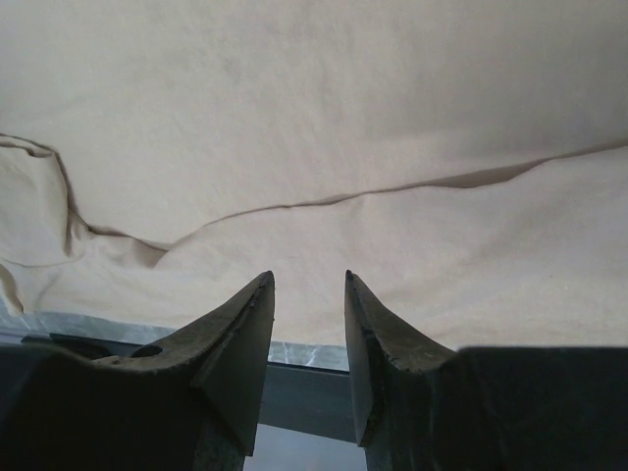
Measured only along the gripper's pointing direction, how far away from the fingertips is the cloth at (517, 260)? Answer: The cloth at (517, 260): 37 mm.
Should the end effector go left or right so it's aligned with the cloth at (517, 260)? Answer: That's right.
